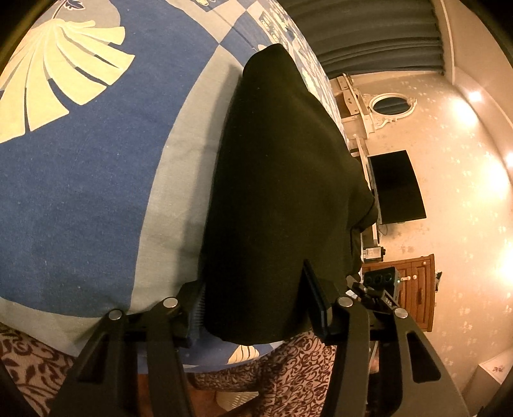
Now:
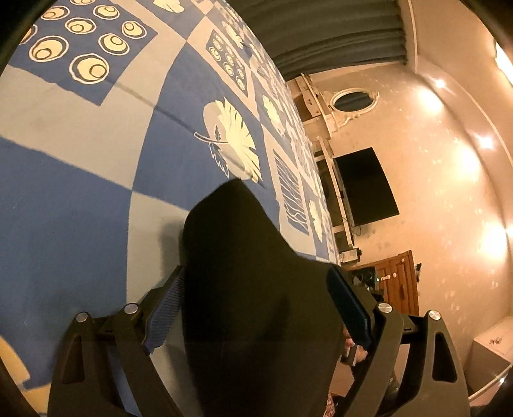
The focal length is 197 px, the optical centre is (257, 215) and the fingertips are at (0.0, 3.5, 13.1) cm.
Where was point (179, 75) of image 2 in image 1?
[243, 23]
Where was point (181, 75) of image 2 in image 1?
[244, 24]
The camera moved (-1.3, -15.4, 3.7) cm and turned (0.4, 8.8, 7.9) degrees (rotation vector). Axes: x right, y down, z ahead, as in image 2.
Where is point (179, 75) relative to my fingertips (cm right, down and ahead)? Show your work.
Same point in image 1: (243, 23)
Lens distortion: too large to triangulate
Depth ≈ 16.2 cm
Right of the camera ≈ -8.6 cm
Down from the camera ≈ -15.3 cm
Offset = (right, down, depth) - fingertips = (-8.6, -15.3, 16.2) - (0.0, 3.5, 13.1) = (-8.6, -18.8, 3.1) cm
Would closing now pinch that exact spot? no
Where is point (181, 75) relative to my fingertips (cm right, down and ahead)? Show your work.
Same point in image 1: (244, 24)
Lens distortion: too large to triangulate
Depth ≈ 16.7 cm
Right of the camera ≈ -8.5 cm
Down from the camera ≈ -15.6 cm
Offset = (right, down, depth) - fingertips = (-8.5, -15.6, 16.7) - (0.0, 3.5, 13.1) = (-8.5, -19.1, 3.6) cm
Would closing now pinch that exact spot? no
